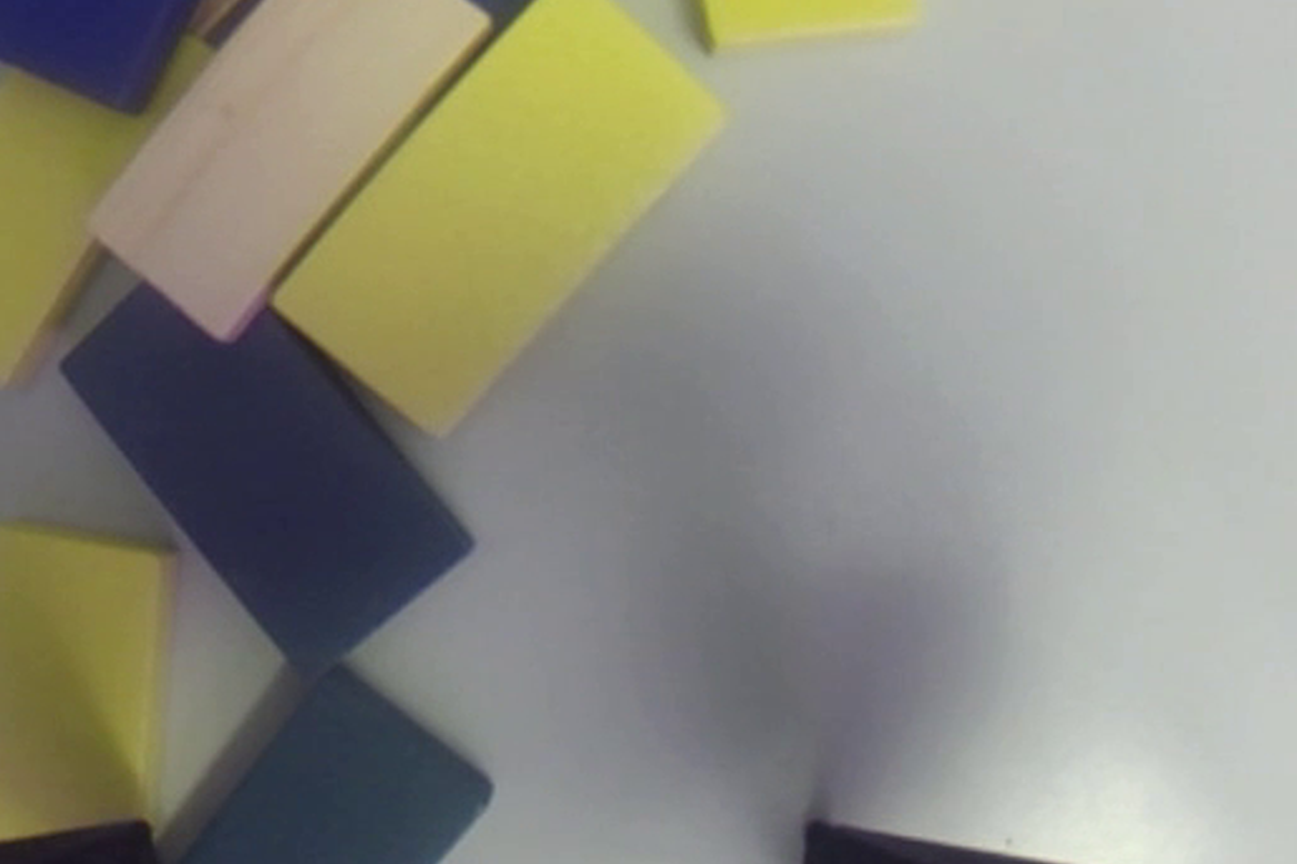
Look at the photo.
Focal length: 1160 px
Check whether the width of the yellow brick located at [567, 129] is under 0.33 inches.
No.
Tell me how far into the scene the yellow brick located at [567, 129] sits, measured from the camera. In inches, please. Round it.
Approx. 4 inches.
